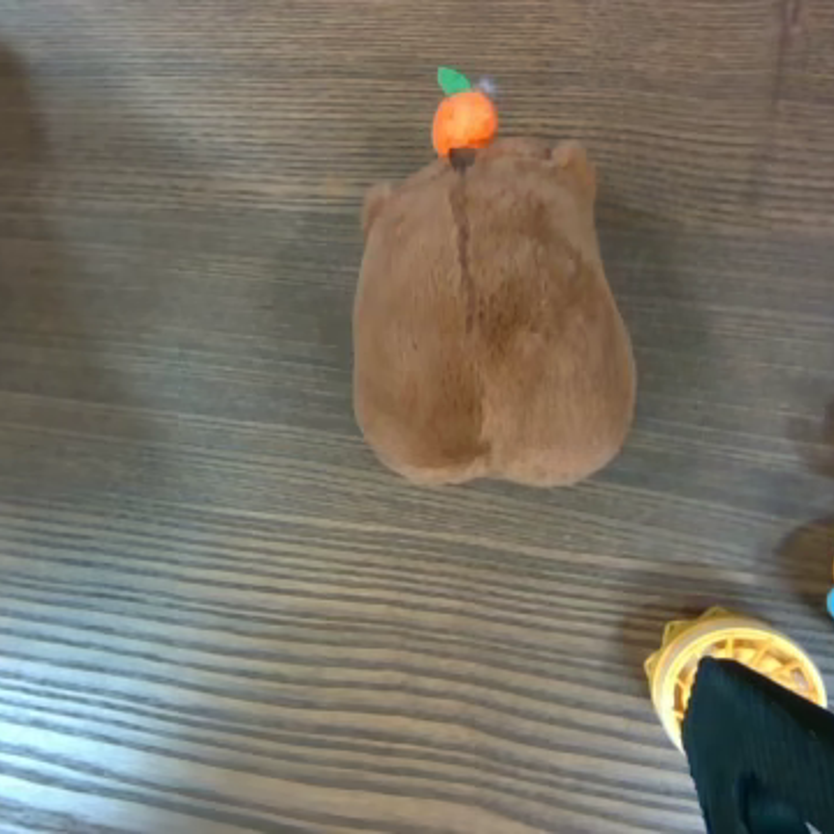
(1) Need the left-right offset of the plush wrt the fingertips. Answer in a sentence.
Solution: Relative to the jaws, the side-to-side position of the plush is 4.5 centimetres to the right.
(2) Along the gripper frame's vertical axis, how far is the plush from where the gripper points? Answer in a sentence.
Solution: For the arm to point straight at the plush, its up/down shift in the gripper's own frame is 0.2 centimetres up.
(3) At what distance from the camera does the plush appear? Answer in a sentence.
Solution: From where the picture was taken, the plush is about 19.6 centimetres away.
